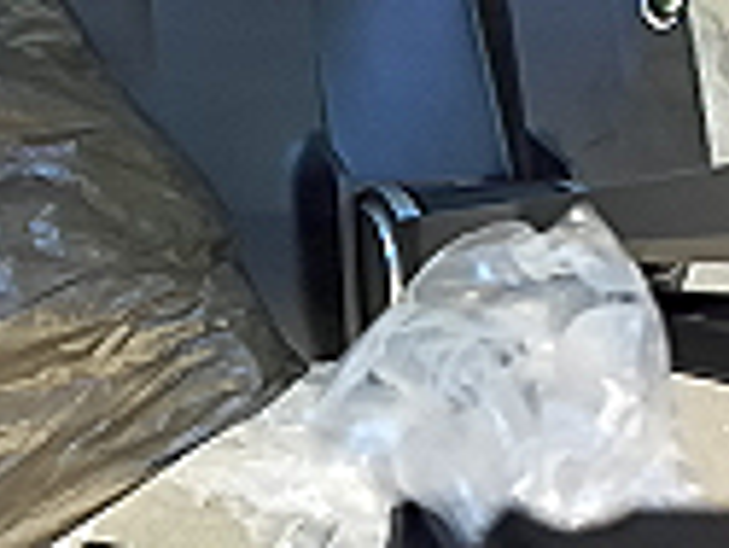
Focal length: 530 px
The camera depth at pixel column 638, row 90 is 55.8 centimeters.
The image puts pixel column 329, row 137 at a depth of 44.7 centimeters.
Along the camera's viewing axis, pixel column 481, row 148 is 52.1 centimeters out.
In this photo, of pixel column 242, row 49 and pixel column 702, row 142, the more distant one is pixel column 702, row 142.
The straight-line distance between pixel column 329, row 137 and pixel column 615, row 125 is 29.7 centimeters.
